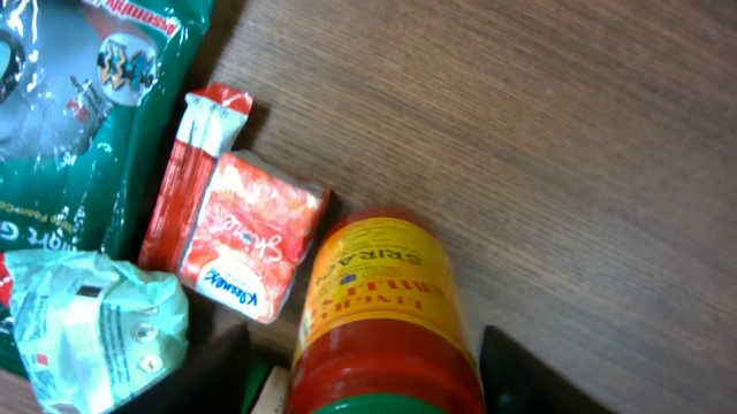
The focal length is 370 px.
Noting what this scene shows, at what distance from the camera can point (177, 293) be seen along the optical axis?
0.18 metres

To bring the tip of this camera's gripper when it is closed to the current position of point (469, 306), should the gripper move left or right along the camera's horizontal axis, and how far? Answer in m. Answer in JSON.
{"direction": "right", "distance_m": 0.059}

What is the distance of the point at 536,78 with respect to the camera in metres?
0.18

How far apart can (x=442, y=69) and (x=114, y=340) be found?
208mm

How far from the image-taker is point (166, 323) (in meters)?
0.19

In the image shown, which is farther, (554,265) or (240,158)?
(554,265)

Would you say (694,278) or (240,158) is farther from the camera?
(694,278)

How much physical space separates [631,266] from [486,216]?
0.08 m

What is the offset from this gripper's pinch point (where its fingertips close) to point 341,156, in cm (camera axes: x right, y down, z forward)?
(-1.2, -6.1, 10.2)

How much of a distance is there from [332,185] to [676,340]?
0.21 m

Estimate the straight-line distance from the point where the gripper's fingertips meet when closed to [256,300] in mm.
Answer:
106

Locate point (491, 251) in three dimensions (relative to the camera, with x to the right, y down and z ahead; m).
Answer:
(0.068, 0.025, 0.202)

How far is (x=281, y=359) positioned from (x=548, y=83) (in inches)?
8.28

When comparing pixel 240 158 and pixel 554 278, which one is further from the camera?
pixel 554 278

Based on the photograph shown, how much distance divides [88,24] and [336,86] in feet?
0.38

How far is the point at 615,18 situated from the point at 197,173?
0.22 meters

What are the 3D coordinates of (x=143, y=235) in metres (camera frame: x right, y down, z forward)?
(-0.123, 0.016, 0.205)

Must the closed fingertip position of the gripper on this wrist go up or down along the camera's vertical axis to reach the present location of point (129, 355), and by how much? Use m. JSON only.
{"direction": "down", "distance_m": 0.041}

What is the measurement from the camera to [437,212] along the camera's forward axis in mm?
200

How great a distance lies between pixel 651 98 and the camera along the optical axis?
0.18 m

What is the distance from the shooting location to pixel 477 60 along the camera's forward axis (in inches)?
7.28

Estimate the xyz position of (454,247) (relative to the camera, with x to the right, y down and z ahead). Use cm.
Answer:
(4.8, 2.3, 20.3)

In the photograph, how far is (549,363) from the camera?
21.3 cm

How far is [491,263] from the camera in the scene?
20.3 cm

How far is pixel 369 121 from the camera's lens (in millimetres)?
193
